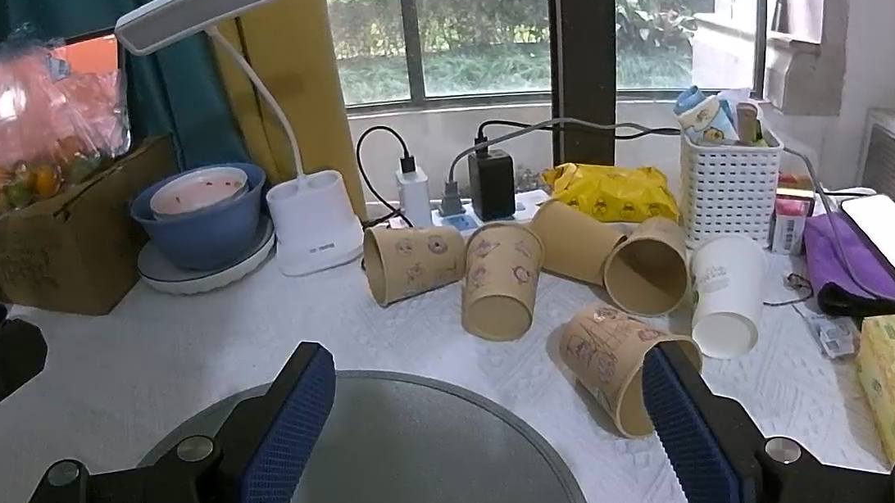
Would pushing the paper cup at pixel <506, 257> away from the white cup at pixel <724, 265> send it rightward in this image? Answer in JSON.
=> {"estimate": "no"}
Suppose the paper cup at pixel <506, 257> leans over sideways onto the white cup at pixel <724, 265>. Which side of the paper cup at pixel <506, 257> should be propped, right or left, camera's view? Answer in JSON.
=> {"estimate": "right"}
